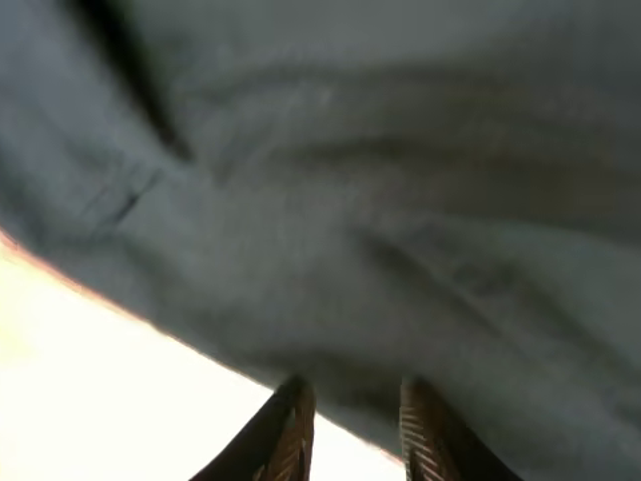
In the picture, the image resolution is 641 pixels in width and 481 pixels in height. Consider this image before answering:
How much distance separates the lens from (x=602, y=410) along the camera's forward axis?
148 millimetres

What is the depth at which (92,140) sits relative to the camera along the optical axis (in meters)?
0.182

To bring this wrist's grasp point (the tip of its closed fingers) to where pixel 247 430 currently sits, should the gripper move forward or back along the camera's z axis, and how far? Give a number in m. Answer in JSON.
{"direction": "back", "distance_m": 0.027}

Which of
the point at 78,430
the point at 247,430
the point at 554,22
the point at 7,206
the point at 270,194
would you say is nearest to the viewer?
the point at 247,430

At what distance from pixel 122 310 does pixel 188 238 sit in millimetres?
57

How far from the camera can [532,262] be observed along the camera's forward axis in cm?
13.9

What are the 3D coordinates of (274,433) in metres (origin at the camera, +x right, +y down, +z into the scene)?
(-0.007, 0.029, 0.066)

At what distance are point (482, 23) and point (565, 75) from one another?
0.030m

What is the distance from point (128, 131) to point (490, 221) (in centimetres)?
14.0

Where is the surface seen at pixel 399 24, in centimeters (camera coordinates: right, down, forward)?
(2.5, -6.8, 13.4)

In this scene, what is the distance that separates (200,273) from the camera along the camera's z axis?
18.2 centimetres

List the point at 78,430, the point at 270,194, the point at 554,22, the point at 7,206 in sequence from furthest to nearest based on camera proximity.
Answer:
the point at 78,430 → the point at 7,206 → the point at 270,194 → the point at 554,22

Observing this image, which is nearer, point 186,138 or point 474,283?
point 474,283

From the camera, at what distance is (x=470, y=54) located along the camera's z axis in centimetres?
13.1

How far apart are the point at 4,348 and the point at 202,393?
110 millimetres

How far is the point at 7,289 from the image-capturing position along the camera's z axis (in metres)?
0.222

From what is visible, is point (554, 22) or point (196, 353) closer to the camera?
point (554, 22)

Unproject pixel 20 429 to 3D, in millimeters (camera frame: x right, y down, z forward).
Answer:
(-161, 102, 247)

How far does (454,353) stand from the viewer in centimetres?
16.1

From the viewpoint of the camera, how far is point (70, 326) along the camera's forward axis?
21.8 cm

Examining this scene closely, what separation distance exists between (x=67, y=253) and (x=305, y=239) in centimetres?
11.0

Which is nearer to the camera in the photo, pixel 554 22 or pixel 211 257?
pixel 554 22

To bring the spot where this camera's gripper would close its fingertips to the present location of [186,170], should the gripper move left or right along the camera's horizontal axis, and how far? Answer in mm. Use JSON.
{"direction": "left", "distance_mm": 58}

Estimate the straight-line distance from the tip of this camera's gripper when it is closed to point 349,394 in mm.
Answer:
84

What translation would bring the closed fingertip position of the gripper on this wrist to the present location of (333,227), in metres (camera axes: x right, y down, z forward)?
(-0.003, -0.039, 0.066)

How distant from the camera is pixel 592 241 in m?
0.134
